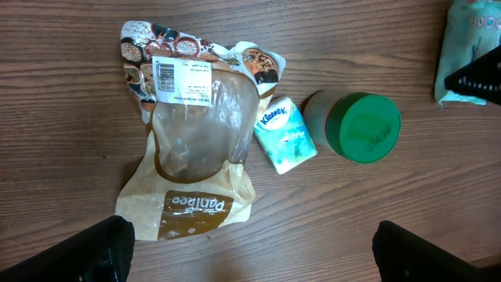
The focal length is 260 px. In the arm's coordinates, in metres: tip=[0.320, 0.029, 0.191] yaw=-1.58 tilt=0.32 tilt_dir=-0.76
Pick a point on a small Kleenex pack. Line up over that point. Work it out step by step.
Small Kleenex pack: pixel (286, 134)
Going straight down, the gripper lands at: (214, 140)
Offset right in the image ≈ 0.078 m
Offset up in the image ≈ 0.002 m
Image right, in the arm's axes = (cos(yaw), sin(yaw)) = (cos(-1.58), sin(-1.58)) = (-0.009, -1.000)
Image up, in the arm's axes = (-sin(yaw), cos(yaw)) = (1.000, -0.009)
Move = offset right × image right + offset up × image up = 0.078 × (-0.009, -1.000) + 0.002 × (1.000, -0.009) = (0.001, -0.078) m
Target = tip + move = (0.320, 0.029) + (0.001, -0.078) = (0.321, -0.049) m
Distance to move = √(0.001² + (-0.078)²) = 0.078 m
Already lined up (within 0.02 m)? 0.078 ≥ 0.02, so no
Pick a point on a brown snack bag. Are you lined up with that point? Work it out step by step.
Brown snack bag: pixel (192, 149)
Going straight down, the gripper lands at: (214, 140)
Offset right in the image ≈ -0.022 m
Offset up in the image ≈ -0.011 m
Image right, in the arm's axes = (cos(yaw), sin(yaw)) = (cos(-1.58), sin(-1.58)) = (-0.009, -1.000)
Image up, in the arm's axes = (-sin(yaw), cos(yaw)) = (1.000, -0.009)
Move = offset right × image right + offset up × image up = -0.022 × (-0.009, -1.000) + (-0.011) × (1.000, -0.009) = (-0.011, 0.022) m
Target = tip + move = (0.320, 0.029) + (-0.011, 0.022) = (0.309, 0.051) m
Distance to move = √((-0.011)² + 0.022²) = 0.025 m
Lined up (within 0.02 m)? 0.025 ≥ 0.02, so no
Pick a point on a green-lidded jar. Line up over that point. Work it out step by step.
Green-lidded jar: pixel (360, 128)
Going straight down, the gripper lands at: (214, 140)
Offset right in the image ≈ 0.130 m
Offset up in the image ≈ 0.016 m
Image right, in the arm's axes = (cos(yaw), sin(yaw)) = (cos(-1.58), sin(-1.58)) = (-0.009, -1.000)
Image up, in the arm's axes = (-sin(yaw), cos(yaw)) = (1.000, -0.009)
Move = offset right × image right + offset up × image up = 0.130 × (-0.009, -1.000) + 0.016 × (1.000, -0.009) = (0.015, -0.130) m
Target = tip + move = (0.320, 0.029) + (0.015, -0.130) = (0.335, -0.101) m
Distance to move = √(0.015² + (-0.130)²) = 0.131 m
Already lined up (within 0.02 m)? 0.131 ≥ 0.02, so no
